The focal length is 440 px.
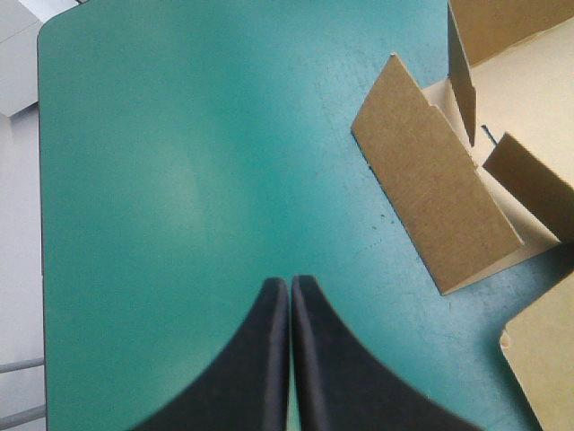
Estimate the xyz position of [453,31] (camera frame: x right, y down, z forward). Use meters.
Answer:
(0.136, -0.129, 0.358)

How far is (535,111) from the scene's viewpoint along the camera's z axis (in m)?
0.399

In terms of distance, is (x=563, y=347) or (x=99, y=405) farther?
(x=99, y=405)

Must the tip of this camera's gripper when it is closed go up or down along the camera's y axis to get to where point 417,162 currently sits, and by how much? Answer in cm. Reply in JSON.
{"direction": "up", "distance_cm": 5.7}

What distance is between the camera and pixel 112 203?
0.505 meters

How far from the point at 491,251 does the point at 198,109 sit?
344 mm

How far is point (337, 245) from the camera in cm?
41.2

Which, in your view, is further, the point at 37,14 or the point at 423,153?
the point at 37,14

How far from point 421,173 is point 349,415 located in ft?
1.061

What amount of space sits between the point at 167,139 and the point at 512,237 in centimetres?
37.0

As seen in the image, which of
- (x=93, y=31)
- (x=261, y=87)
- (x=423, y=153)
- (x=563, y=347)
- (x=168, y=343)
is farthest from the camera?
(x=93, y=31)

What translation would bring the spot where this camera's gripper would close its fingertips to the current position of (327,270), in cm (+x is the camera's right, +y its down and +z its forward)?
(3.9, 4.0, 28.7)

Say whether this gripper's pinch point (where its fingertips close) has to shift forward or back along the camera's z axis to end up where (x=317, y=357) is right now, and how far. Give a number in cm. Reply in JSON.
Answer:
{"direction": "back", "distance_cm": 4.2}

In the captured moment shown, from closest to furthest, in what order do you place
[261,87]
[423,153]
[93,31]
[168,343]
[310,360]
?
[310,360]
[423,153]
[168,343]
[261,87]
[93,31]

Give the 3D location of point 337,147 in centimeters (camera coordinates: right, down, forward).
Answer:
(5.4, -4.6, 44.5)

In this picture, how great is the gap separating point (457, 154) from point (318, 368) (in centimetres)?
28.2

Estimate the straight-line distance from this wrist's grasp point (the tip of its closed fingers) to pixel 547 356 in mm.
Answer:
264

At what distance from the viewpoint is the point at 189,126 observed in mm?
509

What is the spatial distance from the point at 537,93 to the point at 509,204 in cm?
10.8

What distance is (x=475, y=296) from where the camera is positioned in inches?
14.35

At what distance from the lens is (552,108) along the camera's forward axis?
39.6 centimetres

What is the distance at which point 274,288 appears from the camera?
0.108 meters

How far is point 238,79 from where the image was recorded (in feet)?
1.678

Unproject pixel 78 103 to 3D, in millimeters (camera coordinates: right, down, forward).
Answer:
(-263, -115, 573)

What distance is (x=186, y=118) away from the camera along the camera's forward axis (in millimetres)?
514

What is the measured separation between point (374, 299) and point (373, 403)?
0.336 metres

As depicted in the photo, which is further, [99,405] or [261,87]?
[261,87]
